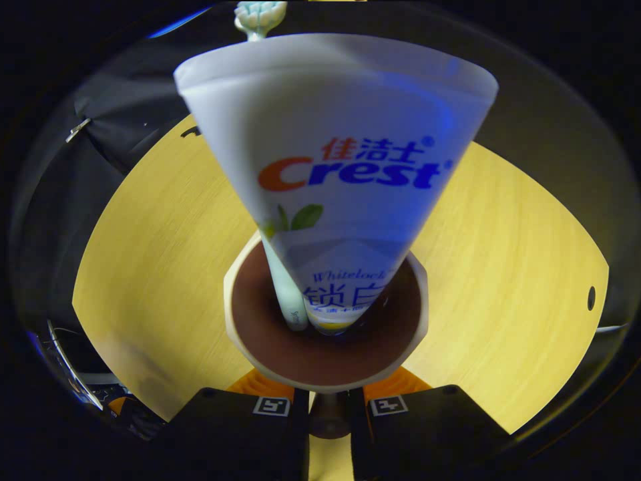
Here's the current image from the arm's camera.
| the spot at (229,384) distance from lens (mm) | 188 |
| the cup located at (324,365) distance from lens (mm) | 90 |
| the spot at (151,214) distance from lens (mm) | 275 |
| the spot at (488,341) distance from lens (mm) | 168 |
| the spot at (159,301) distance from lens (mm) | 229 |
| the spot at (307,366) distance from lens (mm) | 88 |
